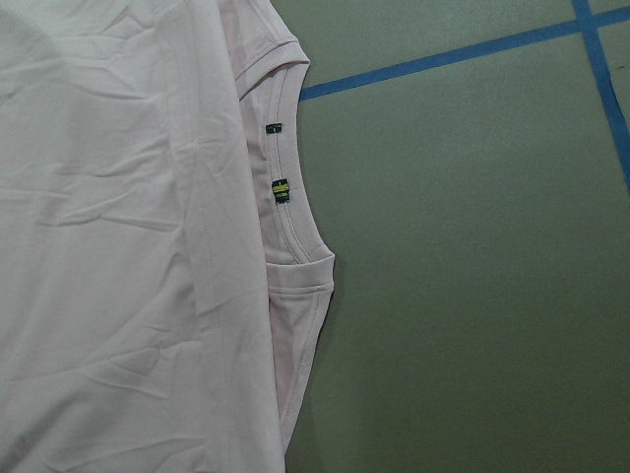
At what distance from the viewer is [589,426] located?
26.2 centimetres

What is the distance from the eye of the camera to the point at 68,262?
14.33 inches

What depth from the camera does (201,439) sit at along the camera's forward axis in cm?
31.3

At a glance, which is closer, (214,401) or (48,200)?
(214,401)

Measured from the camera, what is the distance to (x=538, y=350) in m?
0.28

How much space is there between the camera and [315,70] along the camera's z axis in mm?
351

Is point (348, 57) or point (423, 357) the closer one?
point (423, 357)

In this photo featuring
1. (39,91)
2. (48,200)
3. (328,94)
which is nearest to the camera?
(328,94)

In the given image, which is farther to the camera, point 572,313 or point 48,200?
point 48,200

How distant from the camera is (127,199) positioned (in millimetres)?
364

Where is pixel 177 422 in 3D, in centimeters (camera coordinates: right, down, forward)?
(-9.7, 13.1, 31.9)

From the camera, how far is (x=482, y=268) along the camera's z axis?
294mm

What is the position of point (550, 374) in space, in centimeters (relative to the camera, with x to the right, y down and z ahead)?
(14.0, 8.4, 27.2)

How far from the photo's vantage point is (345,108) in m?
0.34

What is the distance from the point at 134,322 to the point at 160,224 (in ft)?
0.25

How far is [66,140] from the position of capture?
39.1 cm

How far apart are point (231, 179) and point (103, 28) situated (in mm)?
209

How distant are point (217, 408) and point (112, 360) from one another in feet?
0.30

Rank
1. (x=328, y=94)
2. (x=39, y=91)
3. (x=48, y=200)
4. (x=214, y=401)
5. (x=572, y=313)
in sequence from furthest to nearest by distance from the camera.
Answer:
1. (x=39, y=91)
2. (x=48, y=200)
3. (x=328, y=94)
4. (x=214, y=401)
5. (x=572, y=313)

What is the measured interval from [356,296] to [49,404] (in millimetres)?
243

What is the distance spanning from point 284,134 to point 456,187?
131 mm

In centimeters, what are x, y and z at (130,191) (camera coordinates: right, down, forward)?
(-14.9, -3.5, 36.5)

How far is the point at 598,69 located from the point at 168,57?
326mm
